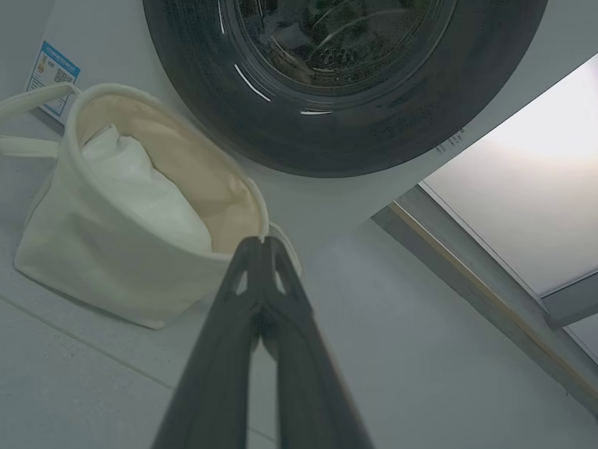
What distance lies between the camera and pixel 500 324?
1792 mm

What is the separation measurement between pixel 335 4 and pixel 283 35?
85 mm

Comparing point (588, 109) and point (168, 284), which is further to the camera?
point (588, 109)

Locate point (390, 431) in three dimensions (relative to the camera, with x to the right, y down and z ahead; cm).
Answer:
(20.1, 45.9, 84.7)

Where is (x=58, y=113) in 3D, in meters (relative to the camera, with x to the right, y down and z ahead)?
(-0.429, -0.197, 0.608)

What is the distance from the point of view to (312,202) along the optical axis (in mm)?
675

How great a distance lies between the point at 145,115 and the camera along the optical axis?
1.856ft

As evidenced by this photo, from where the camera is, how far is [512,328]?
5.991ft

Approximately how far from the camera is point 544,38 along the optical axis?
18.53 inches

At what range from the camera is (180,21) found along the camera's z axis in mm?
472

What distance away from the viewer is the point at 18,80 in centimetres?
64.8

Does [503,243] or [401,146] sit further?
[503,243]

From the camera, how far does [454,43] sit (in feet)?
1.550

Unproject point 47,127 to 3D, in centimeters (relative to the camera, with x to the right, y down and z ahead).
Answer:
(-45.4, -17.4, 61.3)

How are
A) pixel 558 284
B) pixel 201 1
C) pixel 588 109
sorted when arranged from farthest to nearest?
pixel 558 284 > pixel 588 109 > pixel 201 1

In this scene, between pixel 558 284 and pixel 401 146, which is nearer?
pixel 401 146

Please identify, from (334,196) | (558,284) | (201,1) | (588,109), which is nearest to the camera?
(201,1)

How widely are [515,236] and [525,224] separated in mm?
84

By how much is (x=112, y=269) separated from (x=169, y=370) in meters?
0.196

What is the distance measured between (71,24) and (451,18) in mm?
548

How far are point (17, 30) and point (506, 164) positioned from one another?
6.031 feet

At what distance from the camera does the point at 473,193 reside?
1826 millimetres

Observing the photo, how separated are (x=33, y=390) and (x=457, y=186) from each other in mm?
1790
